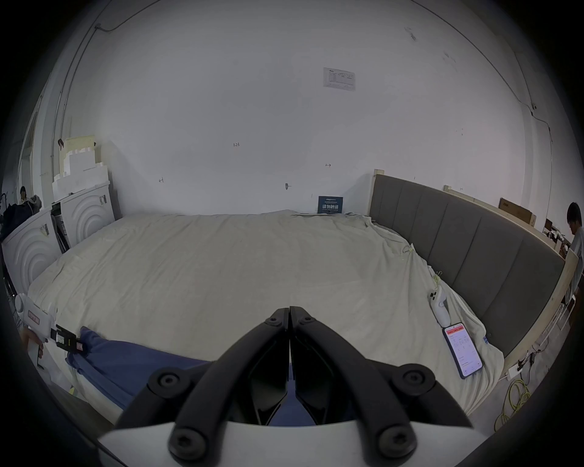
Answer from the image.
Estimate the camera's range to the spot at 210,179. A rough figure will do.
107 centimeters.
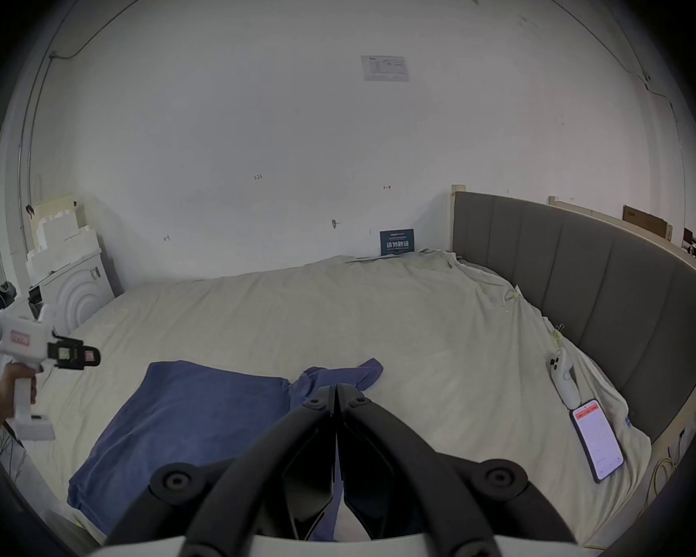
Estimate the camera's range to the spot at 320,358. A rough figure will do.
47 centimeters.
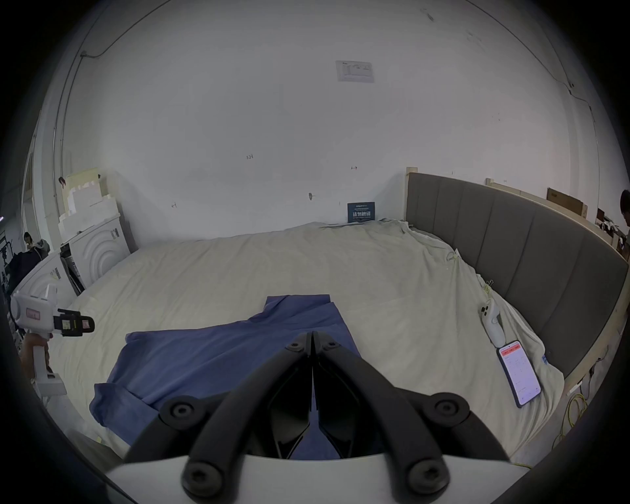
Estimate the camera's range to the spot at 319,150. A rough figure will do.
97 centimeters.
